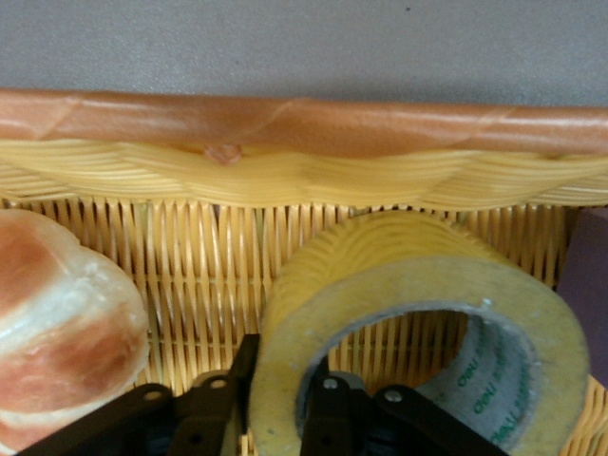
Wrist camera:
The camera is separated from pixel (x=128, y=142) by 0.09 meters.
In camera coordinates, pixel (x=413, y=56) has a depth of 0.14 meters.
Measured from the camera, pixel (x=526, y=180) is 0.11 meters away.
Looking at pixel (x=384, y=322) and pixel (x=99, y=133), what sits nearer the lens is pixel (x=99, y=133).
